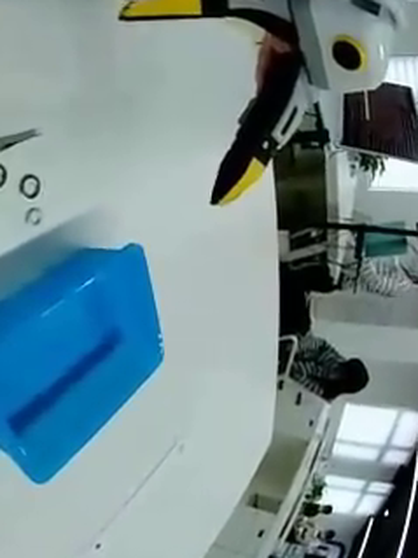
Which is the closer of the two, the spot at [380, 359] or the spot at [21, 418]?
The spot at [21, 418].
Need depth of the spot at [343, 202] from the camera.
251.3 cm.
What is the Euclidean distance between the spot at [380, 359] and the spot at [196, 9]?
434.6 cm.
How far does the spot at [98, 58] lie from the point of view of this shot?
27.9 cm.
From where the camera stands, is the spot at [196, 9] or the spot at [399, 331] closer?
The spot at [196, 9].
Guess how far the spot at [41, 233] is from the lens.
25.5 cm.
